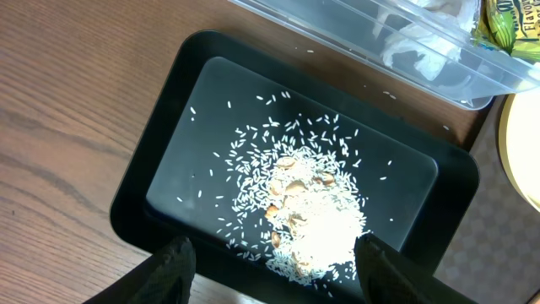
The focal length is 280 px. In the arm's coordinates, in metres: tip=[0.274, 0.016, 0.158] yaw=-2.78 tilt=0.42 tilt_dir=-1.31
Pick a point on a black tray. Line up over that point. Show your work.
Black tray: at (222, 71)
Spot straight below the gripper: (262, 181)
Offset right in the image ≈ -0.039 m
Offset up in the image ≈ 0.101 m
Image right, in the arm's axes = (cos(yaw), sin(yaw)) = (cos(-2.78), sin(-2.78)) = (-0.935, -0.354)
Image up, in the arm's axes = (-sin(yaw), cos(yaw)) = (0.354, -0.935)
Move = offset right × image right + offset up × image up = -0.039 × (-0.935, -0.354) + 0.101 × (0.354, -0.935) = (0.072, -0.081) m
New position = tip + move = (0.274, 0.016) + (0.072, -0.081) = (0.346, -0.065) m
Distance to move = √(0.072² + (-0.081)²) = 0.108 m
Lined up to begin with (within 0.02 m)? 0.108 ≥ 0.02, so no
